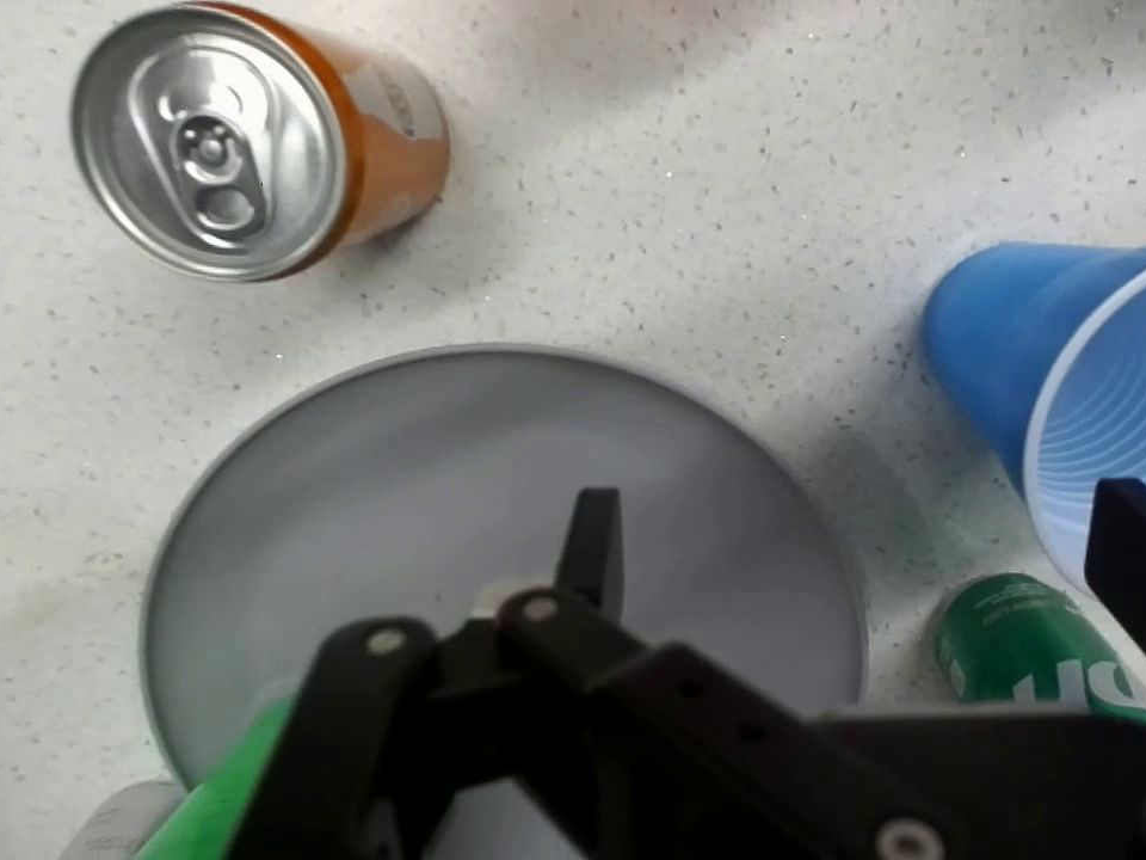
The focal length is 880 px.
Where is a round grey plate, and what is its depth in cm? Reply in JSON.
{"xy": [383, 503], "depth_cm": 30.8}
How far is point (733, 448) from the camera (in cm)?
31.0
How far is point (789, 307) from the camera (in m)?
0.300
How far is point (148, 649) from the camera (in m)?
0.313
